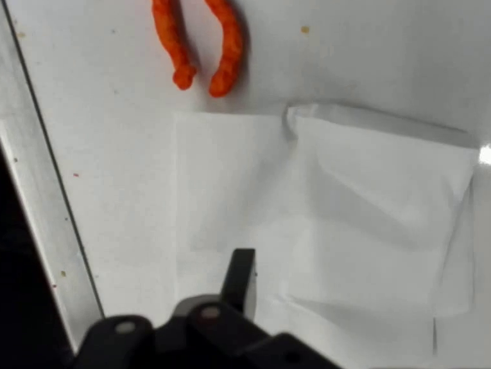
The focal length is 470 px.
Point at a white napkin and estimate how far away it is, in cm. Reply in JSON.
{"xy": [327, 189], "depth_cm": 20.1}
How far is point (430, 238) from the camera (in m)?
0.212
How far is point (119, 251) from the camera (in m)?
0.203
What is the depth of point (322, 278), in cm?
21.5
